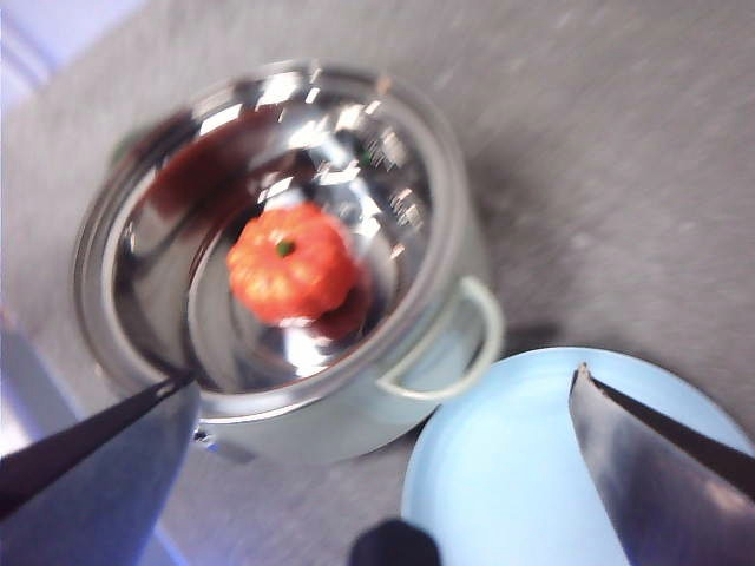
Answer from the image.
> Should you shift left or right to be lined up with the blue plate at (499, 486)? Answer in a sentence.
Relative to the gripper, the blue plate at (499, 486) is on the right.
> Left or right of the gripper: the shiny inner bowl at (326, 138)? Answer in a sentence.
Horizontally, the shiny inner bowl at (326, 138) is offset from the gripper to the left.
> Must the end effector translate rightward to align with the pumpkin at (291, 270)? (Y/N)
N
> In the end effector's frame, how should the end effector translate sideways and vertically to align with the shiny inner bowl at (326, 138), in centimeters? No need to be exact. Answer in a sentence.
In the gripper's own frame, pointing the fingers straight at the shiny inner bowl at (326, 138) calls for a shift of 4 cm left and 3 cm up.
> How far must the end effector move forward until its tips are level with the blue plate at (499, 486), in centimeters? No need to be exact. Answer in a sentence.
The approach-axis offset between the TCP and the blue plate at (499, 486) is 15 cm.
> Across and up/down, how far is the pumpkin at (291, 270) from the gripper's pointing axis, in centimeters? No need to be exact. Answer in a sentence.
To line the gripper up with the pumpkin at (291, 270) in its own frame, it should move 6 cm left and 4 cm down.
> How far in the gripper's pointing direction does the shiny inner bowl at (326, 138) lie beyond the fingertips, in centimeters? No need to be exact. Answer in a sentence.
Along the gripper's pointing direction, the shiny inner bowl at (326, 138) lies ahead of the fingertips by 27 cm.
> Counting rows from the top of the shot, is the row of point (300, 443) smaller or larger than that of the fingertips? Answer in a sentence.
The row number is larger for point (300, 443).
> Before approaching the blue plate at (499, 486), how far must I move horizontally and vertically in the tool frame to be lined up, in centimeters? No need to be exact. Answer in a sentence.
Aligning the claw with the blue plate at (499, 486) in gripper coordinates takes 7 cm right and 17 cm down.
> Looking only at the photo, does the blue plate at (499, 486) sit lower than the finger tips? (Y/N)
Y.
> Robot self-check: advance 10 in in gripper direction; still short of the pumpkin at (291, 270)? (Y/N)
N
